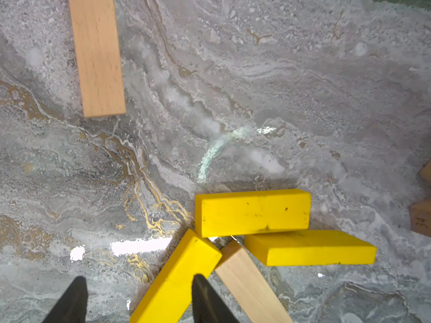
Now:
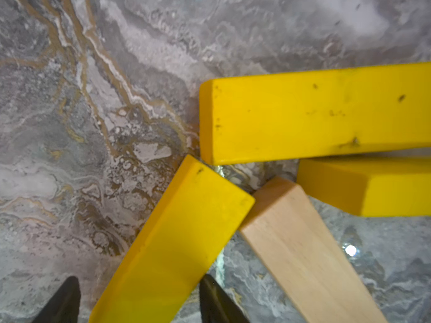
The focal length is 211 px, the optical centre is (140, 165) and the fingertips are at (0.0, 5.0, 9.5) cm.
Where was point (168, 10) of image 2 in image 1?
[181, 160]
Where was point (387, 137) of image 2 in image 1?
[282, 226]
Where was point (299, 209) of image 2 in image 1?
[244, 259]
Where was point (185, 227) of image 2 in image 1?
[187, 268]
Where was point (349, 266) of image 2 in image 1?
[270, 289]
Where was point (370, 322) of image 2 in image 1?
[283, 321]
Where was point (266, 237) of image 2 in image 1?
[228, 273]
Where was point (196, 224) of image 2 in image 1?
[193, 266]
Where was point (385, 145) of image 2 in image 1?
[281, 229]
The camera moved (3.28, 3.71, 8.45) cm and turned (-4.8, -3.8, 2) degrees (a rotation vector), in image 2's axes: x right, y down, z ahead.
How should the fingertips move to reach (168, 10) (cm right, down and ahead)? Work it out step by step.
Same point in image 1: (181, 160)
Lens distortion: small
With the camera's turn undone = (181, 160) rotated by (4.8, 3.8, -2) degrees = (196, 140)
Shift in y = 140 - 10 = 130 px
Pixels from centre = 140 - 165 = -25 px
Depth = (focal length · move down - pixels from centre · move ahead) / shift = (211 · 3.71 - (-25) · 8.45) / 130 = (782.81 - (-211.25)) / 130 = 994.06 / 130 = 7.6 cm
Right of the camera ≈ 1.0 cm
Down from the camera ≈ -5.3 cm
From the fingertips = (right, down, depth) - fingertips = (1.0, -5.3, 7.6) - (0.0, 5.0, 9.5) = (1.0, -10.3, -1.9) cm
Between the fingers? no
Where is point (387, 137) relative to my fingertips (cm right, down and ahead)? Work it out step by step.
Same point in image 1: (282, 226)
Lens distortion: small
With the camera's turn undone = (282, 226) rotated by (4.8, 3.8, -2) degrees = (302, 204)
Shift in x = 302 - 387 = -85 px
Pixels from centre = 302 - 140 = 162 px
Depth = (focal length · move right - pixels from centre · move ahead) / shift = (211 · 3.28 - 162 · 8.45) / (-85) = (692.08 - 1368.9) / (-85) = -676.82 / (-85) = 8.0 cm
Right of the camera = (x - centre x) · depth / focal length = (387 - 140) · 8.0 / 211 = 9.4 cm
Down from the camera = (y - centre y) · depth / focal length = (137 - 165) · 8.0 / 211 = -1.1 cm
From the fingertips = (right, down, depth) - fingertips = (9.4, -1.1, 8.0) - (0.0, 5.0, 9.5) = (9.4, -6.1, -1.5) cm
Between the fingers? no
